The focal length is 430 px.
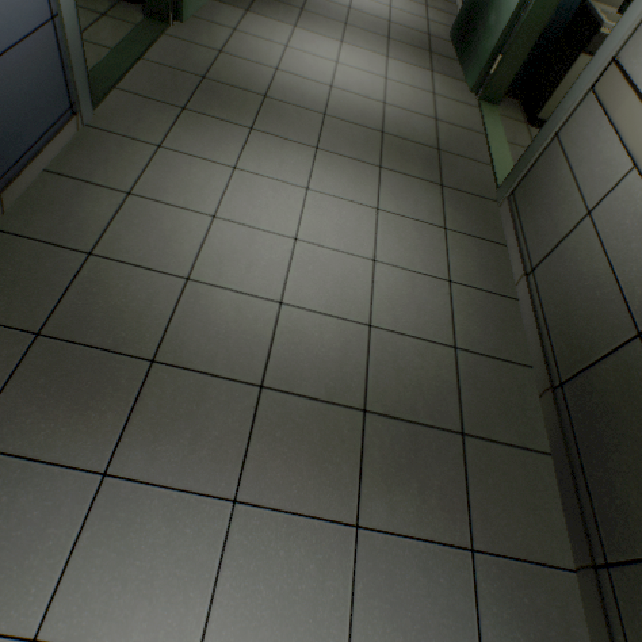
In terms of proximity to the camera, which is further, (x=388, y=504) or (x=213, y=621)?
(x=388, y=504)

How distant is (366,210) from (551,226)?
1151 millimetres

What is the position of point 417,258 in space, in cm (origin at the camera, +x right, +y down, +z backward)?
(62, -41, -278)

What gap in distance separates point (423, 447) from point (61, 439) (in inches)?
60.2

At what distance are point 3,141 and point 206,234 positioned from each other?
3.44 feet

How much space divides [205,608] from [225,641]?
0.12 m

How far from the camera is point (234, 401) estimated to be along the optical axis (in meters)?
1.94

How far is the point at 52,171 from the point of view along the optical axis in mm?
2414

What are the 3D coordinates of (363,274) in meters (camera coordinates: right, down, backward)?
(0.25, -0.29, -2.58)

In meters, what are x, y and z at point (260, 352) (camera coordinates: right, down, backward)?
(-0.29, 0.15, -2.11)

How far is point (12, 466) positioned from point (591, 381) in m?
2.46

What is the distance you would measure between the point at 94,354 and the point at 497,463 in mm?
1920

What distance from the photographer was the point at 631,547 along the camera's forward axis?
5.61ft

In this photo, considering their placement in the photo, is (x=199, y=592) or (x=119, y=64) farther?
(x=119, y=64)

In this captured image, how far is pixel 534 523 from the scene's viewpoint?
1.98 metres

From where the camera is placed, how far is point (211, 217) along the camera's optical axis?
2.53 m

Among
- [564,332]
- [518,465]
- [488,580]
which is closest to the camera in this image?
[488,580]

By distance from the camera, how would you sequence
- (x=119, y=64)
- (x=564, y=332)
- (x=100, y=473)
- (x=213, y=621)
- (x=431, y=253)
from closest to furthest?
(x=213, y=621) → (x=100, y=473) → (x=564, y=332) → (x=431, y=253) → (x=119, y=64)

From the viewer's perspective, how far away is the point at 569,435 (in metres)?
2.14

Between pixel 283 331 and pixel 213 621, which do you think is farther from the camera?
pixel 283 331

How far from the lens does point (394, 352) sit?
2.31 m

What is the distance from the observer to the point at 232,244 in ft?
8.03

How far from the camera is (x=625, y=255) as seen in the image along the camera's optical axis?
6.75ft
